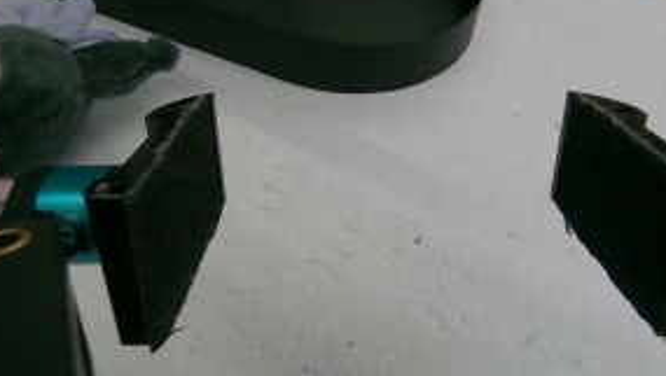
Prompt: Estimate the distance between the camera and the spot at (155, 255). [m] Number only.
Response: 0.085

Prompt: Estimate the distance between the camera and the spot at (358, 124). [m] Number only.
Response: 0.234

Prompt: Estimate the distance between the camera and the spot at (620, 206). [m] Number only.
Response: 0.089

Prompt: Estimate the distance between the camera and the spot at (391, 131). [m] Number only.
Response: 0.232

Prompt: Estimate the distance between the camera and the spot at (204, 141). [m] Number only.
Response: 0.106

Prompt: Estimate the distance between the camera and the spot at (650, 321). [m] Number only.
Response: 0.082

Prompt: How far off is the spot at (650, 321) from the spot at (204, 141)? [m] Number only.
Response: 0.088

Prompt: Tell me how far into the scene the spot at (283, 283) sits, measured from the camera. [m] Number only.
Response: 0.185

